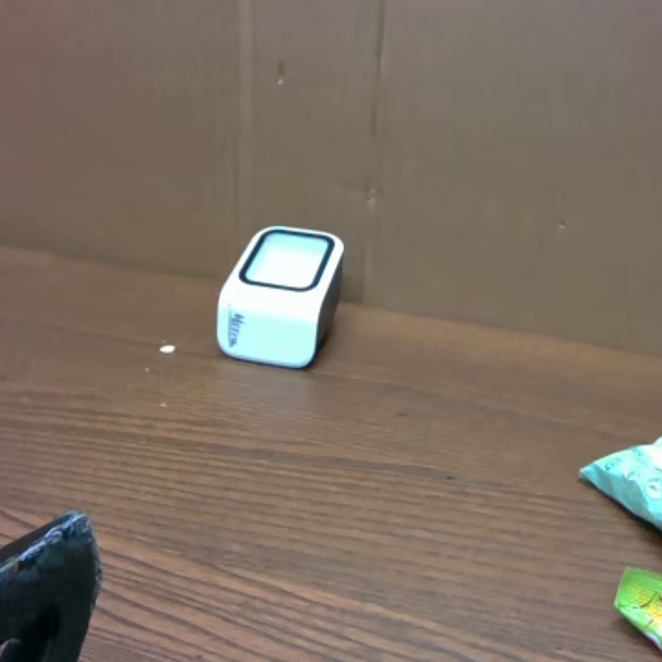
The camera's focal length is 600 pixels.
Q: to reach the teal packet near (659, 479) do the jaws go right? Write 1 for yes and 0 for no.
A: 1
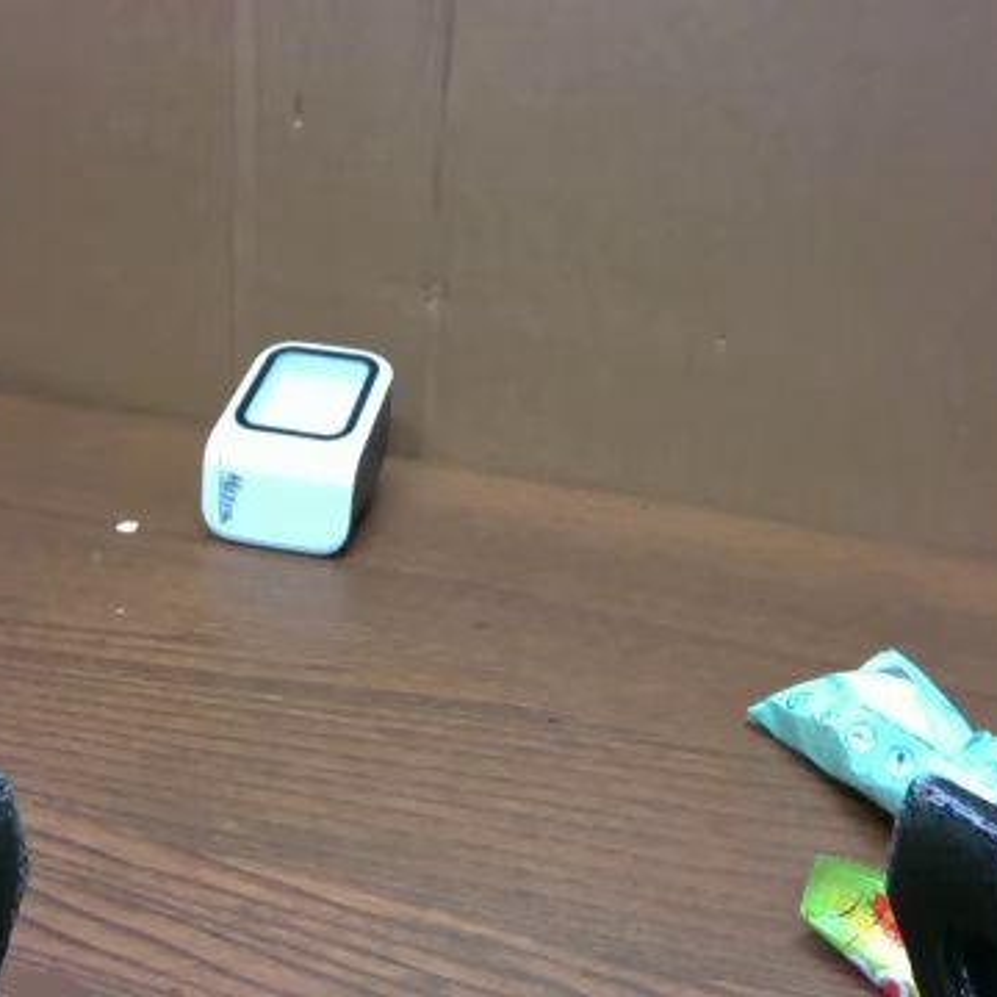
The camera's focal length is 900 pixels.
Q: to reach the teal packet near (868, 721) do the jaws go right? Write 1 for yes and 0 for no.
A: 1
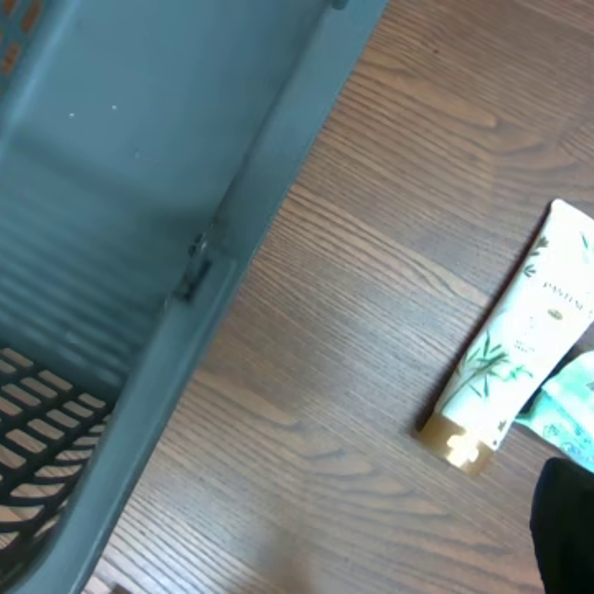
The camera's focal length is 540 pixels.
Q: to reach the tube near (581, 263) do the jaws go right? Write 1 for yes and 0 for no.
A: 1
